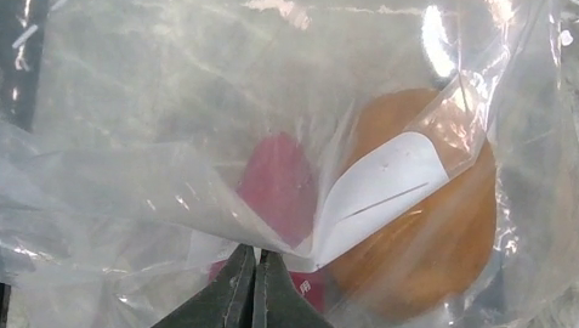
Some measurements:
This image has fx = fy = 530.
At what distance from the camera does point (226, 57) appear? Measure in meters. 0.261 m.
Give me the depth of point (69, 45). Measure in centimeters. 26.8 cm.
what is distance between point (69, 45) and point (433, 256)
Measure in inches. 8.1 in.
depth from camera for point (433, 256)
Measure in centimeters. 18.8 cm.
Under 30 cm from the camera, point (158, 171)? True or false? True.
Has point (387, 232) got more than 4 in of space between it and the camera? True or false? True.
